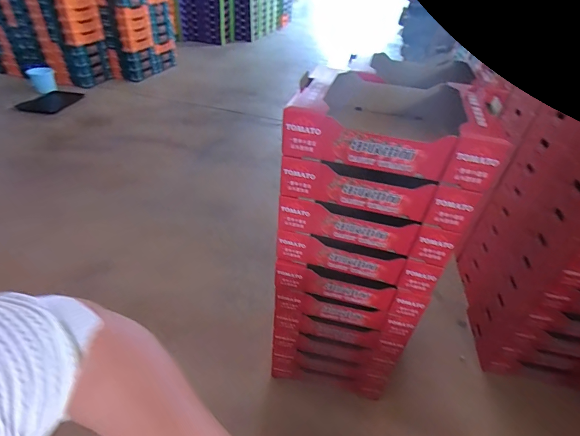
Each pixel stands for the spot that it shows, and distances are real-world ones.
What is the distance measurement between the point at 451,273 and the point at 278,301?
0.957 metres

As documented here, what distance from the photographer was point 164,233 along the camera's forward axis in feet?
6.563

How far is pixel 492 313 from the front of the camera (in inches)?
52.38

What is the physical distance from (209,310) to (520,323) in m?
1.247

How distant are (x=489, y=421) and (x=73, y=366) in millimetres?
1537

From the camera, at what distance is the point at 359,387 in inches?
44.51

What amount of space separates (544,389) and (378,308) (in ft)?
2.803

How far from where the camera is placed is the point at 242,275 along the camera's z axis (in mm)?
1708

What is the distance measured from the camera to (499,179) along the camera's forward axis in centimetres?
141.8

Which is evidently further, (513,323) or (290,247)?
(513,323)

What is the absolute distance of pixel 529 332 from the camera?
112.8cm

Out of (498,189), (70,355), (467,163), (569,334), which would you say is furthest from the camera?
(498,189)

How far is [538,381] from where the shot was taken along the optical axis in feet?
4.056

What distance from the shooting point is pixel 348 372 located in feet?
3.686

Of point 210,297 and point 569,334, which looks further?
point 210,297

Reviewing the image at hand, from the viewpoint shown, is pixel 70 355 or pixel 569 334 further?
pixel 569 334

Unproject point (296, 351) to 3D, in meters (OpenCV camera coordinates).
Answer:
(0.021, 0.457, 1.150)

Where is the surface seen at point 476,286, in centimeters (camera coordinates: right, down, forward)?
(84.7, 31.0, 151.7)

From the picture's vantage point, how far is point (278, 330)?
1077mm

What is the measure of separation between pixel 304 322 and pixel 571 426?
3.394 ft

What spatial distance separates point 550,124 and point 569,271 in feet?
1.646

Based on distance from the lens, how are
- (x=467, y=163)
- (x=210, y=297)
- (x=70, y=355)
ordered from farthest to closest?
(x=210, y=297)
(x=467, y=163)
(x=70, y=355)

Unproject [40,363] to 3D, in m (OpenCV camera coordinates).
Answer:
(-0.148, 0.086, 0.198)
